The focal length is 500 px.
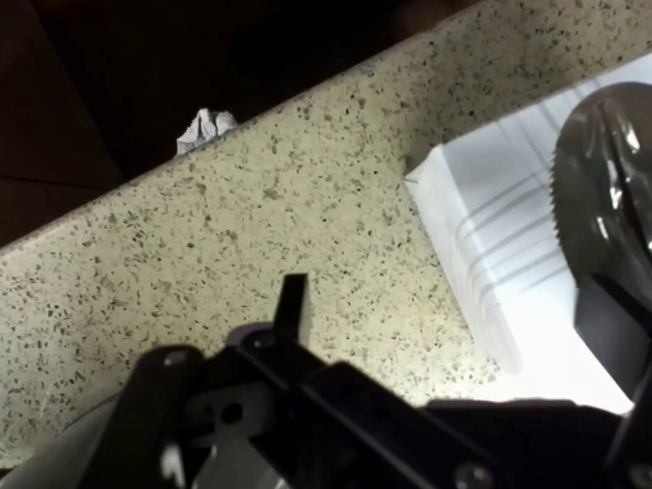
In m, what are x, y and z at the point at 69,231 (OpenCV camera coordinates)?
(-0.151, -0.007, 0.303)

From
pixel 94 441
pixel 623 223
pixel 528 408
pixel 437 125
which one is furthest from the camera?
pixel 437 125

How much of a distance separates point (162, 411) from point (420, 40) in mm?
258

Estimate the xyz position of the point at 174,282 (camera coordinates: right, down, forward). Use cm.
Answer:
(-8.9, 2.3, 30.0)

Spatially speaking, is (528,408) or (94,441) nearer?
(528,408)

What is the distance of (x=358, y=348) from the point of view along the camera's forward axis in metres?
0.294

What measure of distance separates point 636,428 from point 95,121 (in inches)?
47.82

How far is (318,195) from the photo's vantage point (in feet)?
0.960

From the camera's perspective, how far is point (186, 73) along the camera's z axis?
43.89 inches

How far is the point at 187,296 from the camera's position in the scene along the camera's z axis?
0.300 m

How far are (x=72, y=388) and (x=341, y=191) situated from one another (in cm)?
19.8

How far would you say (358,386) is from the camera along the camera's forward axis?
0.303 feet

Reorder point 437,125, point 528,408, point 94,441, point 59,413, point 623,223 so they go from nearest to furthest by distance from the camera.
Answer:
point 528,408, point 623,223, point 94,441, point 437,125, point 59,413

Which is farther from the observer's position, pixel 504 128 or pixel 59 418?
pixel 59 418

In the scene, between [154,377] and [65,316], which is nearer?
[154,377]

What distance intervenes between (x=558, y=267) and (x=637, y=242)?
0.082ft

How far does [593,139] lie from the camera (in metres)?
0.154

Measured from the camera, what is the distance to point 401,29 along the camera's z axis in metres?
1.092

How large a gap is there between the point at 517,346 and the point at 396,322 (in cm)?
13.3

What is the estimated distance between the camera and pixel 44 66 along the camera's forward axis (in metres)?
0.986

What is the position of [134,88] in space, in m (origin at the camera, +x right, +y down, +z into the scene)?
(-0.417, -0.341, 1.116)

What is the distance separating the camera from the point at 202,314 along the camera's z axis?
11.80 inches

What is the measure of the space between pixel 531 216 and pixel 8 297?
29.7 centimetres
